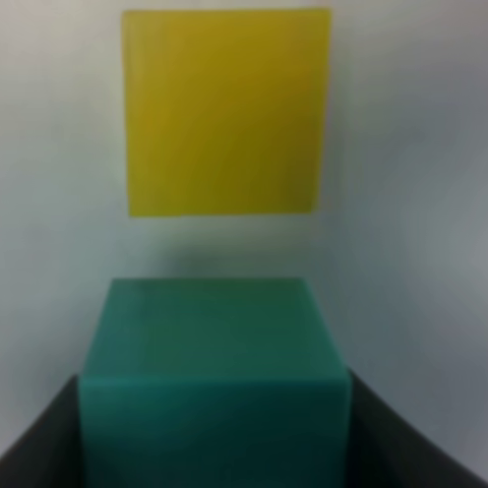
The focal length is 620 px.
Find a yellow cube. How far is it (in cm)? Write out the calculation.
Location: (226, 113)
Opposite edges: (125, 114), (325, 111)
Apparent span = √((325 − 125)² + (114 − 111)²) = 200 px
True span ≈ 4.0 cm
Distance from the camera = focal length × true span ÷ apparent span = 620 × 4.0 ÷ 200 = 12.4 cm
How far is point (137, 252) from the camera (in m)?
0.170
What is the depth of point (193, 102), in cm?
12.1
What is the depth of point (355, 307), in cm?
18.0
